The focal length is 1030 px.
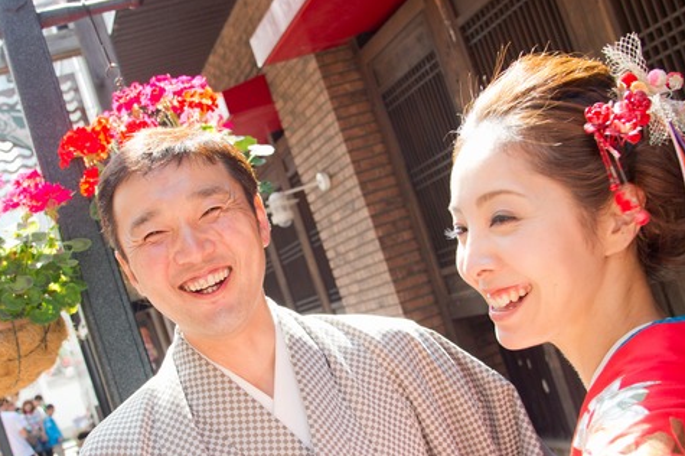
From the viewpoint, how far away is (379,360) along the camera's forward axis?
2.16 metres

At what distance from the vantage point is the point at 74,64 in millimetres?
13593

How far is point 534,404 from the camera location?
7122 mm

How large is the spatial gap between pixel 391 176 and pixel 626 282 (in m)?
5.78

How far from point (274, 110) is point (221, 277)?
660 cm

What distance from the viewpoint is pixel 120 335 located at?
9.94 ft

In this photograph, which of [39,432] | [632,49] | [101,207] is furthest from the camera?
[39,432]

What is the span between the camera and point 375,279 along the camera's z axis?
7.57 metres

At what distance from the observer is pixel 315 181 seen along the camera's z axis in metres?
8.19

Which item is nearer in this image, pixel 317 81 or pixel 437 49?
pixel 437 49

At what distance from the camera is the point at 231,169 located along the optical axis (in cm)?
237

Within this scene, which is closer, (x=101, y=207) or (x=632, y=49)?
(x=632, y=49)

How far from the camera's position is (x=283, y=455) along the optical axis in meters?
2.00

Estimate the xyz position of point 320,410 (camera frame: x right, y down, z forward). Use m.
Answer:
(-0.04, 0.36, 2.04)

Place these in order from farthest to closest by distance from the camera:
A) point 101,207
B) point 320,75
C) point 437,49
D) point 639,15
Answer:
1. point 320,75
2. point 437,49
3. point 639,15
4. point 101,207

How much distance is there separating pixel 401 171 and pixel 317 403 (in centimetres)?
538

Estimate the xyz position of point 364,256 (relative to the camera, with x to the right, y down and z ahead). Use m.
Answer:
(0.16, 0.21, 7.66)

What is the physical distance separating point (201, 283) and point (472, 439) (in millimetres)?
657

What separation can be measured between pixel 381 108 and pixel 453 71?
4.34 feet

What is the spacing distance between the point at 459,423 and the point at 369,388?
0.65 feet

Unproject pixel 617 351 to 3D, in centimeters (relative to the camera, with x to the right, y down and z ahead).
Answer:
(38, 17, 144)

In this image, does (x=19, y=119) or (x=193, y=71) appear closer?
(x=19, y=119)

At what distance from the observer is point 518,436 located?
83.8 inches
